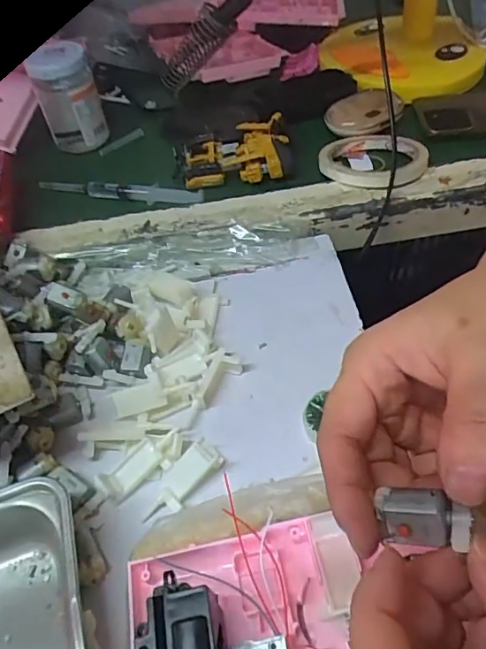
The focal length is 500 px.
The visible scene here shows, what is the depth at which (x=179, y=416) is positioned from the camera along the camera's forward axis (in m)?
0.34

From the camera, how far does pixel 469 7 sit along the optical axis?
0.74 m

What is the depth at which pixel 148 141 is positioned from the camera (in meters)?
0.56

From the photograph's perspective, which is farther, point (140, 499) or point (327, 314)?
point (327, 314)

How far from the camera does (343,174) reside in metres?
0.45

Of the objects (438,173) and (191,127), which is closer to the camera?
(438,173)

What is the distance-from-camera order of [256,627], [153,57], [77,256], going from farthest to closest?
[153,57], [77,256], [256,627]

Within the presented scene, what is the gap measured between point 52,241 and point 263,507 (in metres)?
0.31

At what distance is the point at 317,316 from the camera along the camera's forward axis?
0.39 m

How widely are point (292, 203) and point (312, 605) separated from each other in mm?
319

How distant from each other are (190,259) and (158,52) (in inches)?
14.74

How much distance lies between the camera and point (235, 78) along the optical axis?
0.61 m

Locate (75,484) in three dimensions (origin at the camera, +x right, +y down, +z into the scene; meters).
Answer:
(-0.099, 0.095, 0.300)

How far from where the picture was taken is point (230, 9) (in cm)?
52.7

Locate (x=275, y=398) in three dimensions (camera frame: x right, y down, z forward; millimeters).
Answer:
(22, 50, 344)

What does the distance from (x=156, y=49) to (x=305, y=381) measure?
52.4 centimetres

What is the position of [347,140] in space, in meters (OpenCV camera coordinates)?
(0.106, -0.186, 0.510)

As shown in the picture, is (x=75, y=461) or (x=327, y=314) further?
(x=327, y=314)

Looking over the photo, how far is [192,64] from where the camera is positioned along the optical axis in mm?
532

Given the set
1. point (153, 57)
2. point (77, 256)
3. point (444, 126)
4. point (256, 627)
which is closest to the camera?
point (256, 627)

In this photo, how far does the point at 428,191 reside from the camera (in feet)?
1.46

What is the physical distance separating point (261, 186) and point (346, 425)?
321 millimetres

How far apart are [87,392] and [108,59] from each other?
1.643ft
